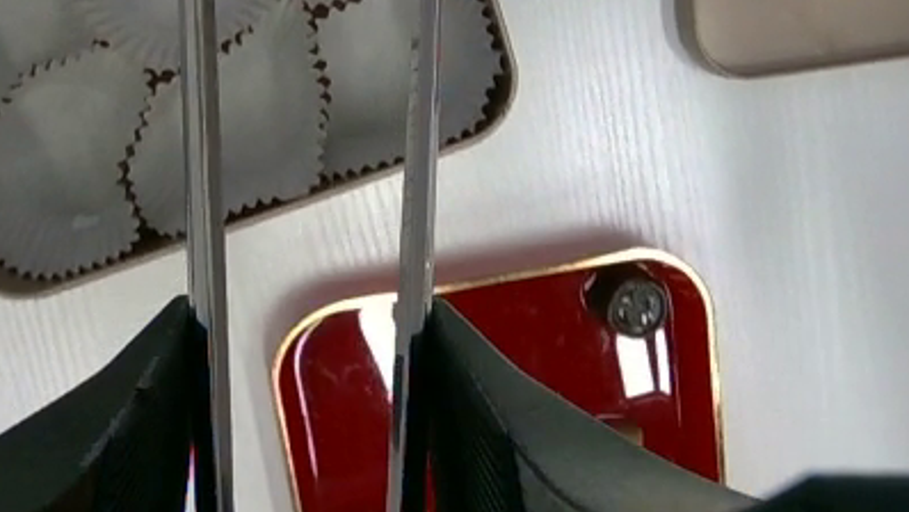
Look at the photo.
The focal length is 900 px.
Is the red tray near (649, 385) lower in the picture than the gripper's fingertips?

Yes.

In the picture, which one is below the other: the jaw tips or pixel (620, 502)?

Pixel (620, 502) appears below the jaw tips in the picture.

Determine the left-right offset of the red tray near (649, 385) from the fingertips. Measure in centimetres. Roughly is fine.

Should be 13 cm to the right.

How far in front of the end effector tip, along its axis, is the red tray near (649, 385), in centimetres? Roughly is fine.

About 9 cm, forward only.

